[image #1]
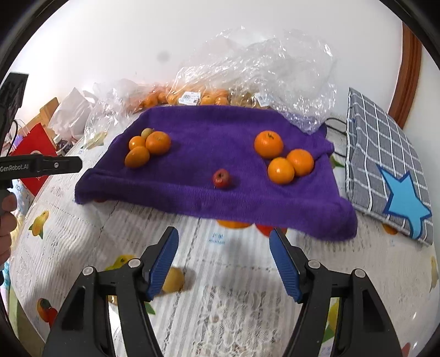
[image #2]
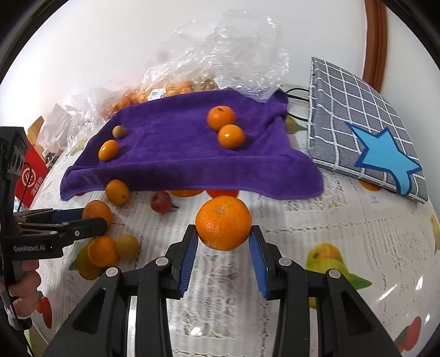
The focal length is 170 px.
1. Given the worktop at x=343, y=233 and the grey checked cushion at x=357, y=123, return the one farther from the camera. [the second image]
The grey checked cushion.
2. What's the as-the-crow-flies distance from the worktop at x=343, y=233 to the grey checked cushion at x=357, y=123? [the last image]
20.9 centimetres.
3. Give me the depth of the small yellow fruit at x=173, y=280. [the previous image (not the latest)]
12.8 centimetres.
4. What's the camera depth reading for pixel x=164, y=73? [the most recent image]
36.5 centimetres.
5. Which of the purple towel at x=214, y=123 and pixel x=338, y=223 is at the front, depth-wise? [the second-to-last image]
Pixel x=338, y=223.
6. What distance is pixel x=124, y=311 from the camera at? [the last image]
4.8 centimetres.
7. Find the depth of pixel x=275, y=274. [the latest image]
7.0 centimetres.
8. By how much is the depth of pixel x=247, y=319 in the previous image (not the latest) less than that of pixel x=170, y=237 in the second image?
4.1 centimetres.
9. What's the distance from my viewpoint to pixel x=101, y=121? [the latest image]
34.4 centimetres.
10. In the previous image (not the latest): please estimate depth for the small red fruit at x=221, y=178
19.6 centimetres.
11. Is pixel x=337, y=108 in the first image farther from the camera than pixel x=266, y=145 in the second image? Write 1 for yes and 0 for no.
1
